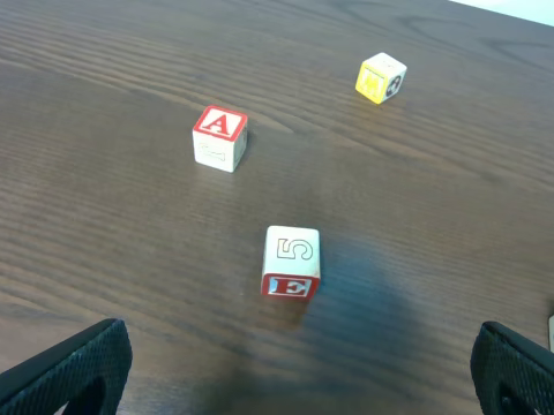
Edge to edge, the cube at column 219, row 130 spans 36 millimeters.
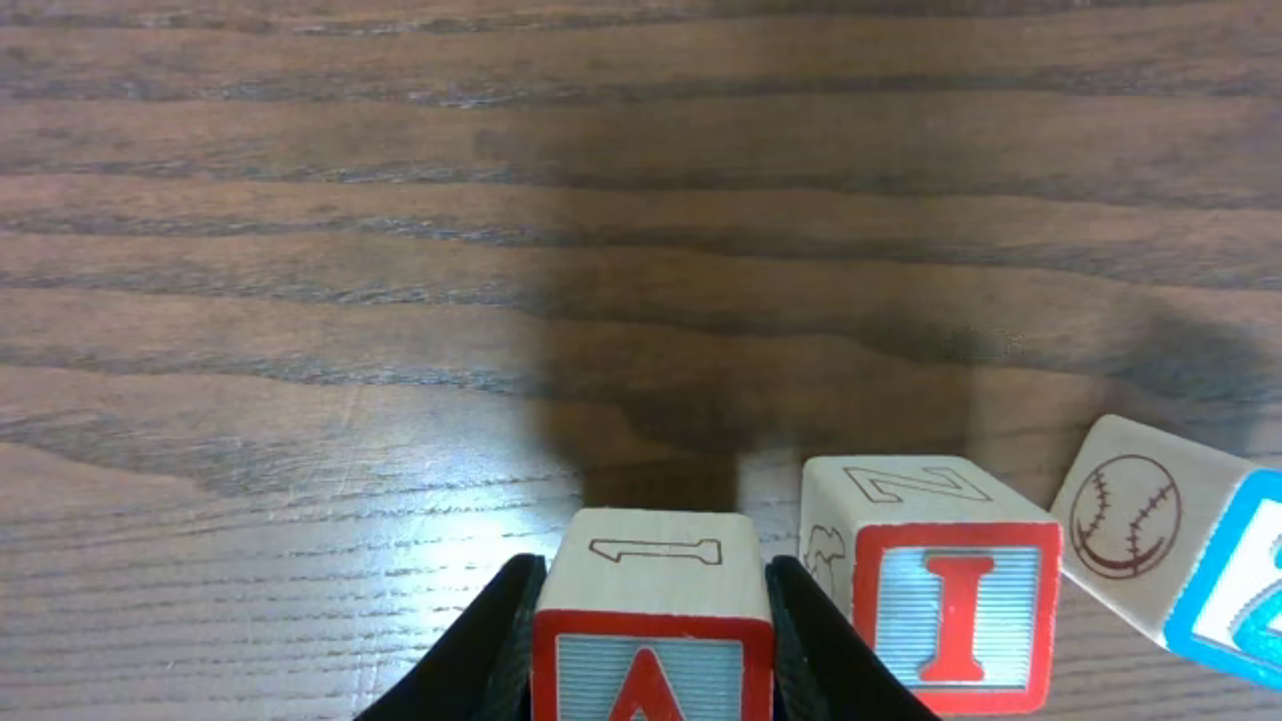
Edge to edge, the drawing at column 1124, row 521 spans 18 millimeters.
